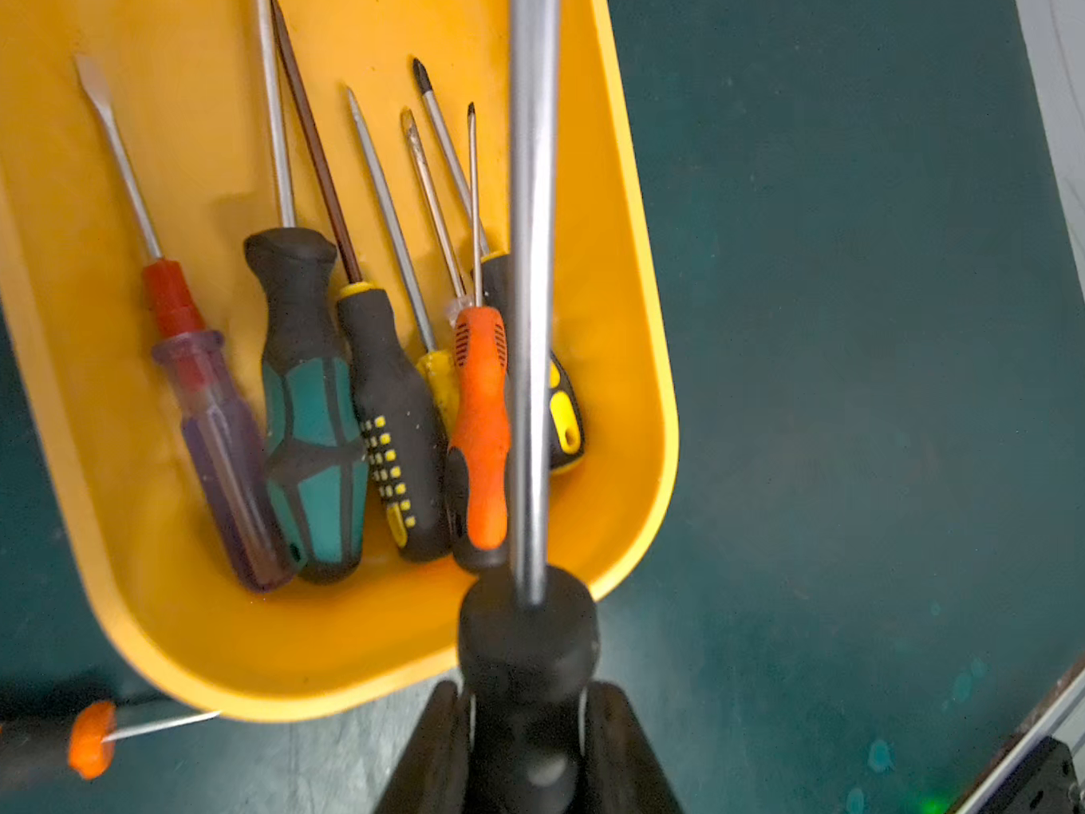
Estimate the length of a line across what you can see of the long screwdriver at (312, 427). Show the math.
Actual size ≈ 13.6 cm
Endpoints: (285, 142), (327, 582)
Apparent size = √((327 − 285)² + (582 − 142)²) = 442 px
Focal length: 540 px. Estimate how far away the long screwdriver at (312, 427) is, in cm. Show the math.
Depth = focal length × actual size / apparent size = 540 × 13.6 / 442 = 16.6 cm
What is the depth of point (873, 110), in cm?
29.5
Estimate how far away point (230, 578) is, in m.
0.174
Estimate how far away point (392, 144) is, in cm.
20.0
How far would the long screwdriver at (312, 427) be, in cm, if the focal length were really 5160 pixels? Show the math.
Depth = focal length × actual size / apparent size = 5160 × 13.6 / 442 = 158.8 cm
